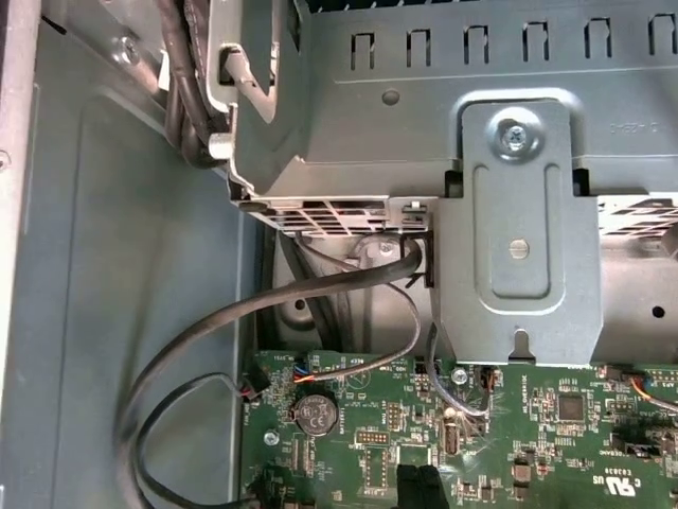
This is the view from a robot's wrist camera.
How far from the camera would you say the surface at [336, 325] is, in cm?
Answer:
22.2 cm
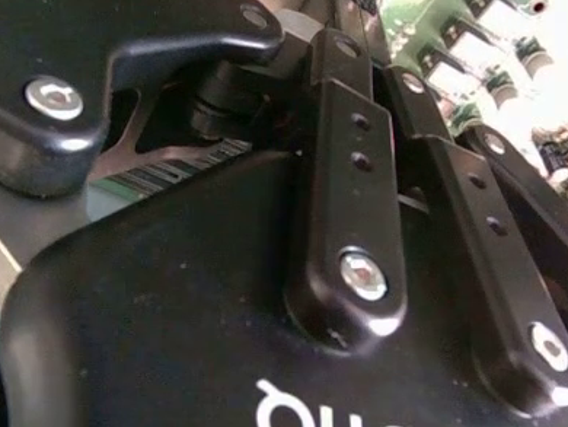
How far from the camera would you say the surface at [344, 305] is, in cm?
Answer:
7.3 cm
